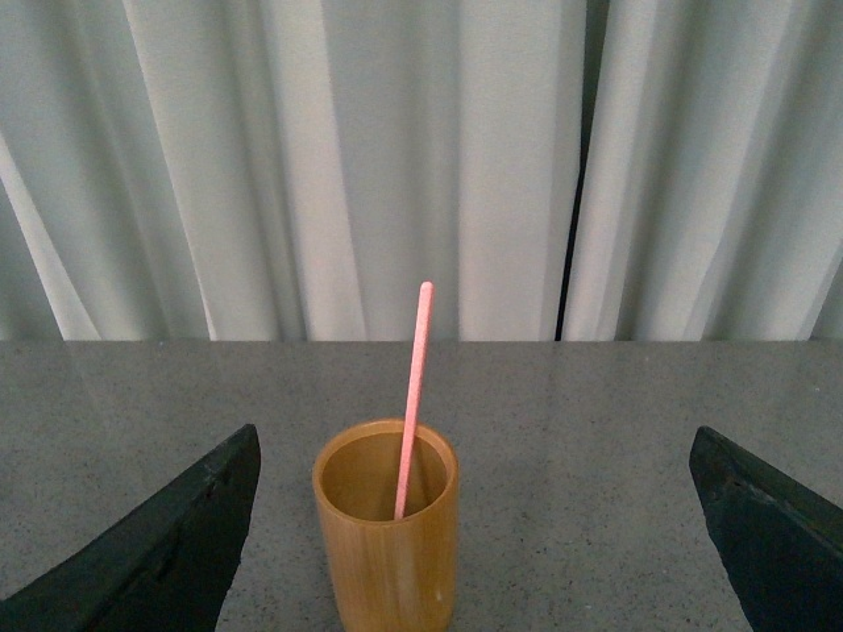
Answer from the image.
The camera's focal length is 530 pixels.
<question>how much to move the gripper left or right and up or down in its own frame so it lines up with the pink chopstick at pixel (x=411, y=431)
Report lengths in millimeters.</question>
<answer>Left by 15 mm, then down by 145 mm.</answer>
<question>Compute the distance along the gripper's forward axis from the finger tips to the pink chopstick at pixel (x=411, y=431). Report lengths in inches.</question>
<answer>6.5 in.</answer>
